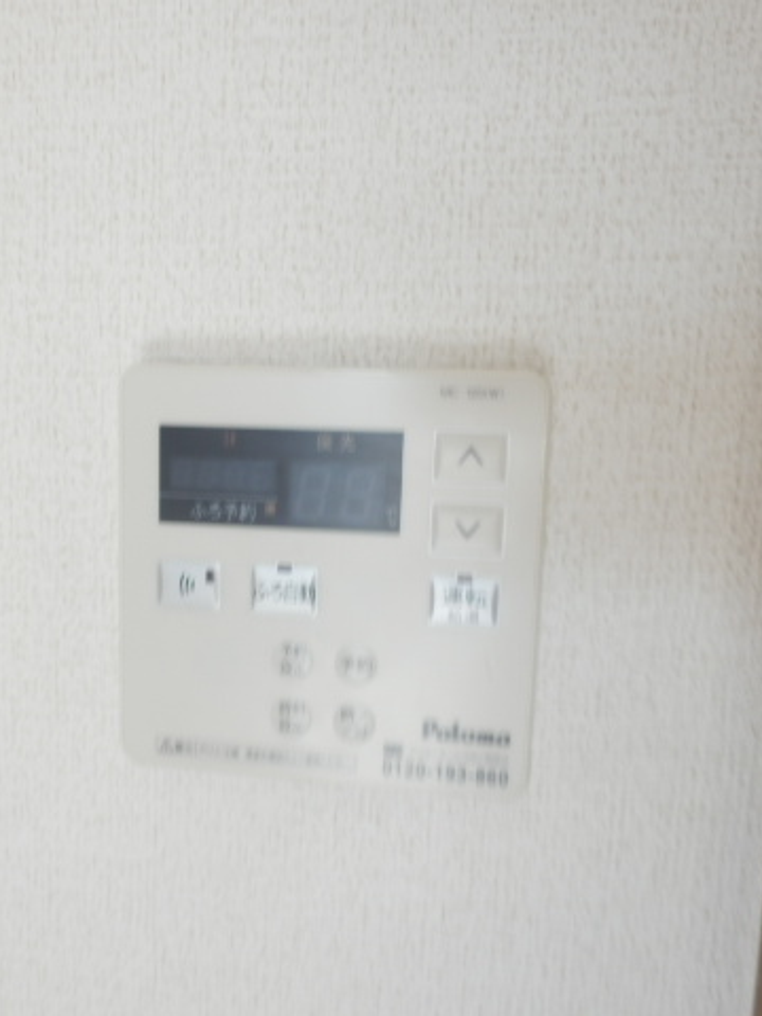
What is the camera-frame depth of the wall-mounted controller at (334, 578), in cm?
27.8
